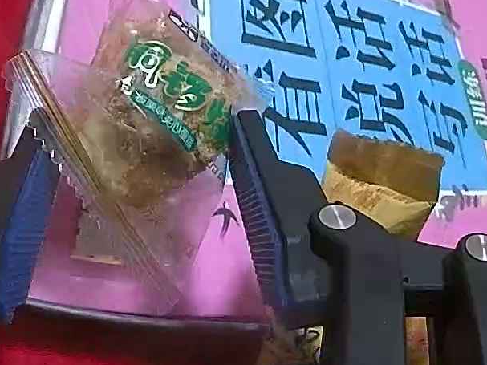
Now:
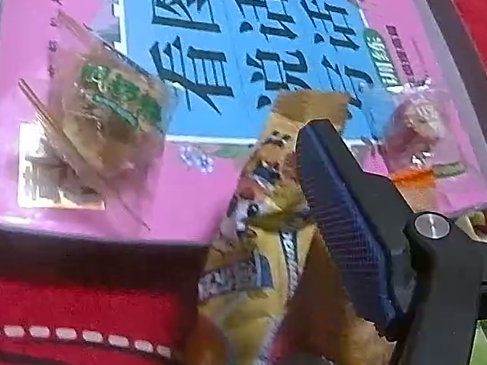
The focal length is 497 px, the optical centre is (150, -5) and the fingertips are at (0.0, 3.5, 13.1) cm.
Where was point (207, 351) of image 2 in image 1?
out of view
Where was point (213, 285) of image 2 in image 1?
out of view
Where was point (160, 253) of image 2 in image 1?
[210, 343]
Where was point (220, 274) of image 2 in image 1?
out of view
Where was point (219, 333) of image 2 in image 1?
out of view
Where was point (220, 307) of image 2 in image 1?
out of view
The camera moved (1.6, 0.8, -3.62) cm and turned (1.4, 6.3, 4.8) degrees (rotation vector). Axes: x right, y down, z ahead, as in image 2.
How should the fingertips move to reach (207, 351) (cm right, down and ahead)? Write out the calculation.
Same point in image 1: out of view, so can't triangulate
Depth by eye ≈ 12.4 cm
Right of the camera ≈ 1.7 cm
Down from the camera ≈ 11.0 cm
Offset = (right, down, depth) - fingertips = (1.7, 11.0, 12.4) - (0.0, 3.5, 13.1) = (1.7, 7.5, -0.7) cm
Between the fingers? no
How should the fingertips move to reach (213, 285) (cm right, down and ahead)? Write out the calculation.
Same point in image 1: out of view, so can't triangulate
Depth by eye ≈ 13.6 cm
Right of the camera ≈ 2.0 cm
Down from the camera ≈ 9.1 cm
Offset = (right, down, depth) - fingertips = (2.0, 9.1, 13.6) - (0.0, 3.5, 13.1) = (2.0, 5.6, 0.5) cm
Between the fingers? no
